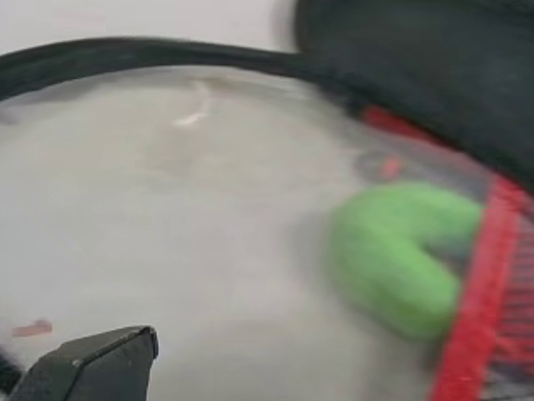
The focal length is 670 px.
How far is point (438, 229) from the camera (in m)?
0.197
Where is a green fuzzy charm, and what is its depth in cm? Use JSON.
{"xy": [386, 235], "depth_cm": 19.4}
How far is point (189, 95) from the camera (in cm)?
24.0
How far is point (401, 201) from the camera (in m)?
0.202
